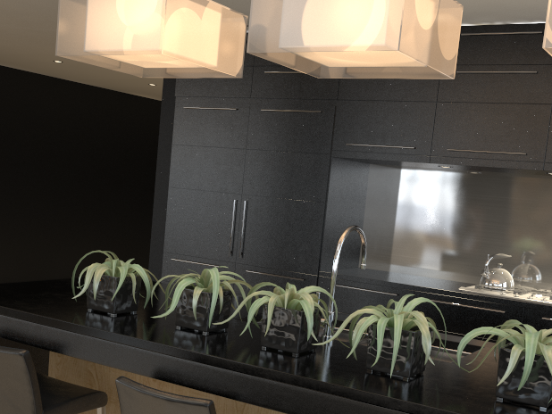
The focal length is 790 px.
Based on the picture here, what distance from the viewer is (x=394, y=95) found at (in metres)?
5.45

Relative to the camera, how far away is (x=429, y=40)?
2660mm

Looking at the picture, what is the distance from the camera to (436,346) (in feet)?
10.2

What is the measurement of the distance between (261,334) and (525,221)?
3.58 meters

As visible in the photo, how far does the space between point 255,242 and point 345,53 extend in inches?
130

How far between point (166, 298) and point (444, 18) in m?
1.37

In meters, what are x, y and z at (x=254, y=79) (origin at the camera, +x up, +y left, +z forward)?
(0.94, 0.17, 6.00)

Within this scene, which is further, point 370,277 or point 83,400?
point 370,277

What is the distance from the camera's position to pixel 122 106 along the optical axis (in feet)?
36.7

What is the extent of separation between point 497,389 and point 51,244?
873 centimetres

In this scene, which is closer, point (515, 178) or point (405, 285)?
point (405, 285)

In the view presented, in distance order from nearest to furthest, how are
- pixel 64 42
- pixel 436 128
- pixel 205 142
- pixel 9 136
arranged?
1. pixel 64 42
2. pixel 436 128
3. pixel 205 142
4. pixel 9 136

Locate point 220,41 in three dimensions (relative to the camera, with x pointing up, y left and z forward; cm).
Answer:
(66, 22, 320)

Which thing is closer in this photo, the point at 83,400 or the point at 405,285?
the point at 83,400

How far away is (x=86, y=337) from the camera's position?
2.66 metres

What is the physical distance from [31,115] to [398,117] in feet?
19.0

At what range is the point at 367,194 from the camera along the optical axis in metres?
6.27

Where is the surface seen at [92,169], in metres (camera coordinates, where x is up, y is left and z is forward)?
(0.51, 2.51, 10.74)

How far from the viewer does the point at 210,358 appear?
240cm

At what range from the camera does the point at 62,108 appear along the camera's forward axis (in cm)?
1018

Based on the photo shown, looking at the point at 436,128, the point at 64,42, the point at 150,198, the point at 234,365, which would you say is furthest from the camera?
the point at 150,198

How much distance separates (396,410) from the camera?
2.10 meters

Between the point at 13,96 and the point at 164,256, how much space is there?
4191 mm
